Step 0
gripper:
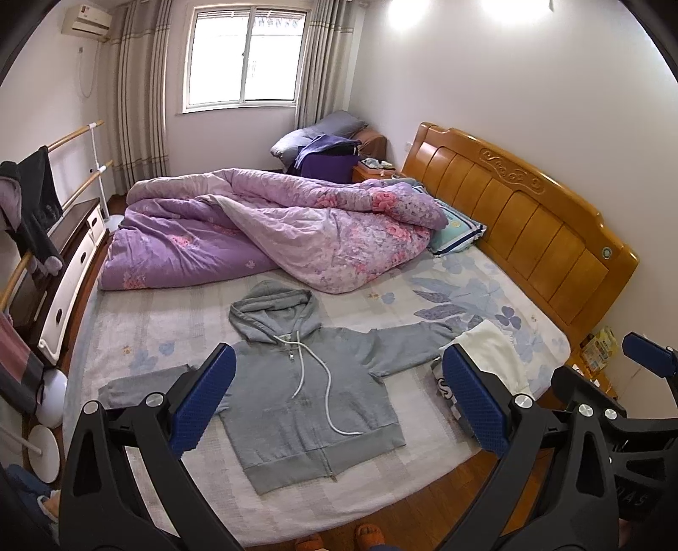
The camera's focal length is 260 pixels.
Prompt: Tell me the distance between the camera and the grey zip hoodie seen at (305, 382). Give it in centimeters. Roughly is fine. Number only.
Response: 69

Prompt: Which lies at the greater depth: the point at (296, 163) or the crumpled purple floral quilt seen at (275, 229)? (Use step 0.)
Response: point at (296, 163)

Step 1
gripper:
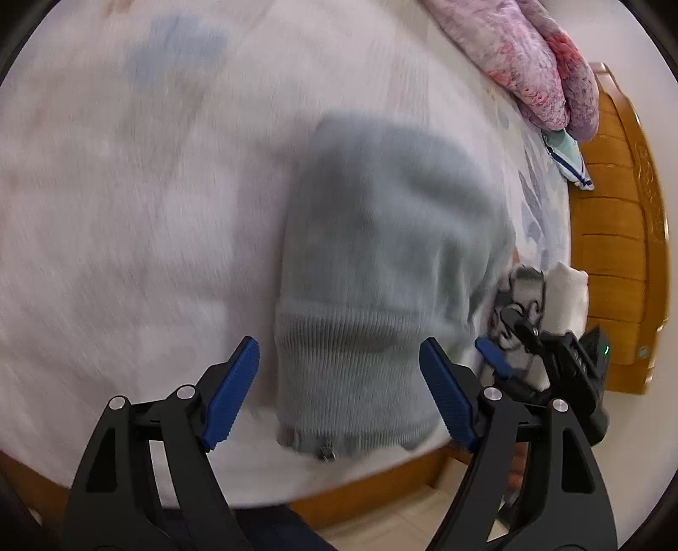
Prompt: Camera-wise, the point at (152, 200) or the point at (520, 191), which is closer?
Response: point at (152, 200)

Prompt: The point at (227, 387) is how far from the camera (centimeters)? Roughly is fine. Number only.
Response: 8

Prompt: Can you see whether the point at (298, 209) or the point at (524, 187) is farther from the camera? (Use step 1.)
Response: point at (524, 187)

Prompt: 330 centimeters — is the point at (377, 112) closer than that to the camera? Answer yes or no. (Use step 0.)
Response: yes

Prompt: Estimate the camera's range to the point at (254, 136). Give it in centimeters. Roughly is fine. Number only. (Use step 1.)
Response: 16

